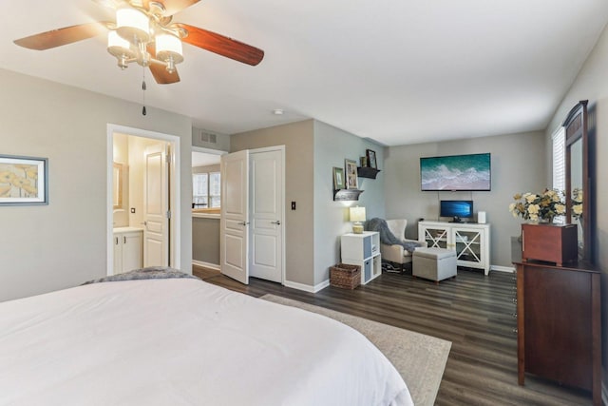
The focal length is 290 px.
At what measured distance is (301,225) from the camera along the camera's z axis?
3.98 metres

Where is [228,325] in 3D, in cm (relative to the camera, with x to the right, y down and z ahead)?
(-33, 53, 124)

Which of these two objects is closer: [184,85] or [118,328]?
[118,328]

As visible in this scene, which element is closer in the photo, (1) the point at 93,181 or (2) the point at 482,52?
(2) the point at 482,52

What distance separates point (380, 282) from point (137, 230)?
11.7ft

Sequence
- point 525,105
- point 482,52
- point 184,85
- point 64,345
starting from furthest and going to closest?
1. point 525,105
2. point 184,85
3. point 482,52
4. point 64,345

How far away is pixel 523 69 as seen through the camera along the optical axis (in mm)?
2432

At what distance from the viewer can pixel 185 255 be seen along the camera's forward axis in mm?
3643

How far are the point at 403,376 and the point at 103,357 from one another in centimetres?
188

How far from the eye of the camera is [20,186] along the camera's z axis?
246cm

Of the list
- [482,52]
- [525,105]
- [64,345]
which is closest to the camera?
[64,345]

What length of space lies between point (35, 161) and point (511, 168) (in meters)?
6.35

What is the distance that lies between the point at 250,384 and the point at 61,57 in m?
2.71

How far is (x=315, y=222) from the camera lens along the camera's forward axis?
12.8 ft

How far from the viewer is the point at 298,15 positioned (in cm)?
170

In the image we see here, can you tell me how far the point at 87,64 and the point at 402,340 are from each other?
3.49m

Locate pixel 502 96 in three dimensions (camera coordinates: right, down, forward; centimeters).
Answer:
(211, -114, 306)

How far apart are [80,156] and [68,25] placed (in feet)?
4.62

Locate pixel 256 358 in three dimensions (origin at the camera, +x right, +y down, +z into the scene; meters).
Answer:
(-0.16, 0.54, 1.00)

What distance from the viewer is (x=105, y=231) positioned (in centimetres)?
295

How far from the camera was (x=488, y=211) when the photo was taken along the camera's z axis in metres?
5.08

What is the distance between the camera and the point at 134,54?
1495 millimetres

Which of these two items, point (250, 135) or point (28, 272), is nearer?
point (28, 272)
